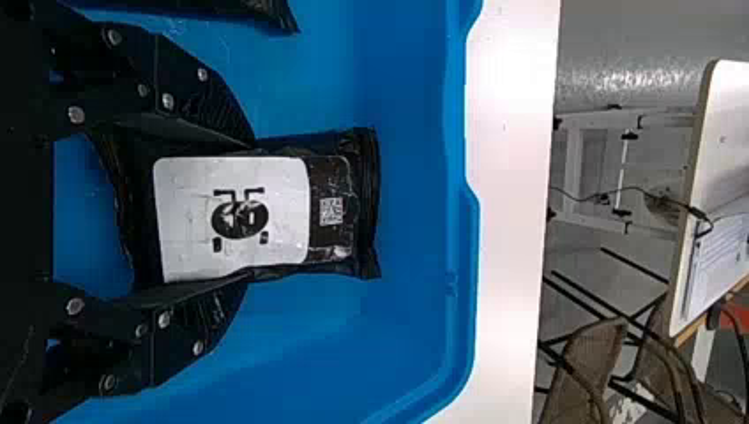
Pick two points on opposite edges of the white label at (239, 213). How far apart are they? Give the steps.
True span ≈ 6.4 cm
Opposite edges: (158, 221), (308, 208)
Apparent span = √((308 - 158)² + (221 - 208)²) = 151 px
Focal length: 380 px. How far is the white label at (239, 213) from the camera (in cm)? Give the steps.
Distance = focal length · true span / apparent span = 380 · 6.4 / 151 = 16.1 cm
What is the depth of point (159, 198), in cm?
15.1
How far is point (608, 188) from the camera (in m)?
2.002
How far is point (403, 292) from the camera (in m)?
0.235
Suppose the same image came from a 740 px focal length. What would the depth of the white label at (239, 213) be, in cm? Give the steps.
Distance = focal length · true span / apparent span = 740 · 6.4 / 151 = 31.4 cm
